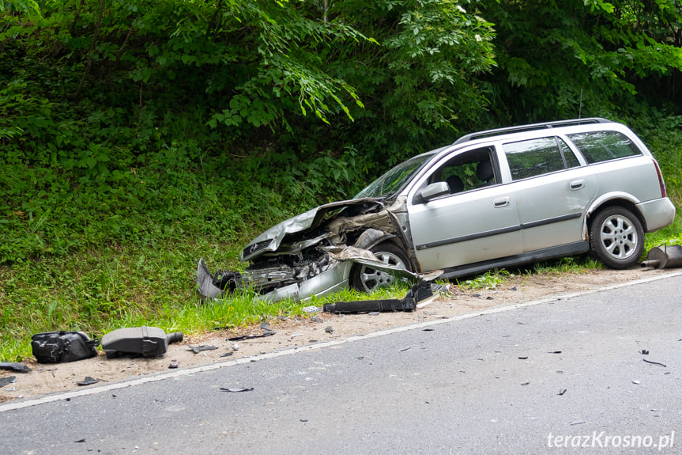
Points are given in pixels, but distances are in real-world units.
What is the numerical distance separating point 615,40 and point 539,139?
690 centimetres

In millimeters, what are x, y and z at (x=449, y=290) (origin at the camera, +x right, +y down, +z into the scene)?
(1258, 725, 6871)

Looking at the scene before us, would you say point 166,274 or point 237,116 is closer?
point 166,274

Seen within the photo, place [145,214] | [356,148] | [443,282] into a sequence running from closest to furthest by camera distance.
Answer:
[443,282]
[145,214]
[356,148]

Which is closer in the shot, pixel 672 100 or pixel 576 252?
pixel 576 252

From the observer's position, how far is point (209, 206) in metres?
9.75

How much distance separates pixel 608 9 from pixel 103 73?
9.46 meters

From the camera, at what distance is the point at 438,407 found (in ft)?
11.7

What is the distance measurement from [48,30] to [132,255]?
5.18 m

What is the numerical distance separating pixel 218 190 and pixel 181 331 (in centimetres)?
497

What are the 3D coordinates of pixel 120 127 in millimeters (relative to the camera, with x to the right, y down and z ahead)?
(-3889, -1756, 10430)

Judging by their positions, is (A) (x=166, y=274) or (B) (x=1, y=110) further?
(B) (x=1, y=110)

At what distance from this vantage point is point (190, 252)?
8.73 meters

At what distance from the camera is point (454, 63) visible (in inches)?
403

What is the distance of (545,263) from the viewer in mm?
8016

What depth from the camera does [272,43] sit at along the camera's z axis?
8.62 m

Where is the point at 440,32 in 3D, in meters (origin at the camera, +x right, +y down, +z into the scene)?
(1.59, -3.11, 9.45)

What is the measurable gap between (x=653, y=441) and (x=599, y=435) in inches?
10.1

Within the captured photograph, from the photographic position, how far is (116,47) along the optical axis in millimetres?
10477

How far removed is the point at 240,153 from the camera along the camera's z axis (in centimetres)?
1139

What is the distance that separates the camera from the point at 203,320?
19.4 feet

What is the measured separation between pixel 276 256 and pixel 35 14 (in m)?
4.44

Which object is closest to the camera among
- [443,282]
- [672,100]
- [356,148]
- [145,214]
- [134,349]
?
[134,349]
